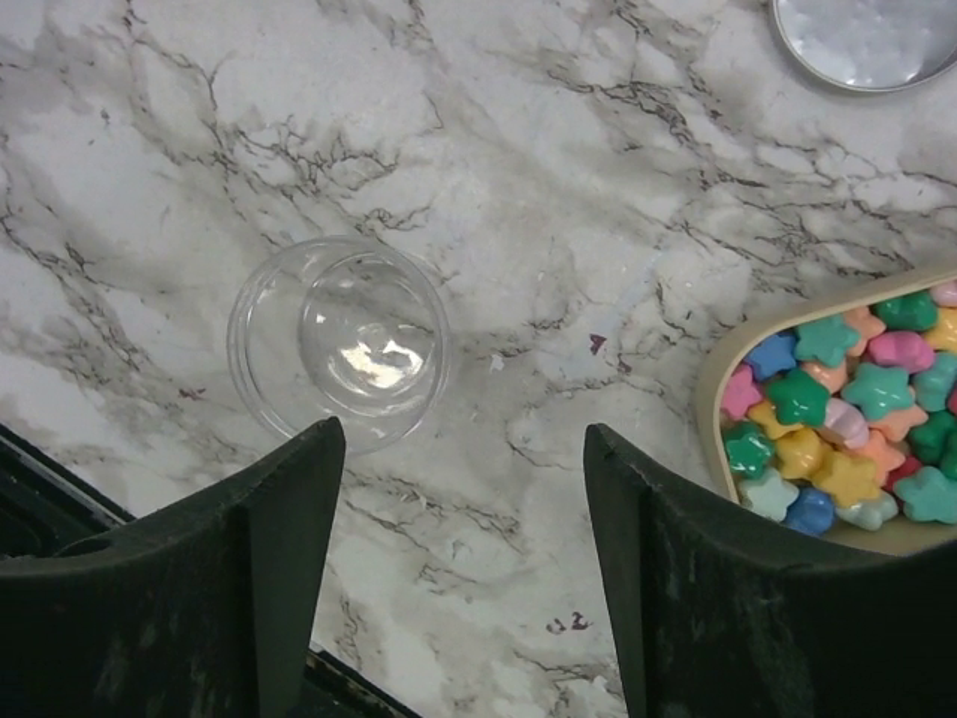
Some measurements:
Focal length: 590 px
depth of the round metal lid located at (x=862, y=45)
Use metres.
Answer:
0.235m
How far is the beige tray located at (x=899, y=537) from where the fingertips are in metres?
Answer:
0.200m
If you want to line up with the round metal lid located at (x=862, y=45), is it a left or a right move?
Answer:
Right
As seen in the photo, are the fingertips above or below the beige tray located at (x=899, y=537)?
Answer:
Above
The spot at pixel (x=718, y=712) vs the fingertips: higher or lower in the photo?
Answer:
Lower
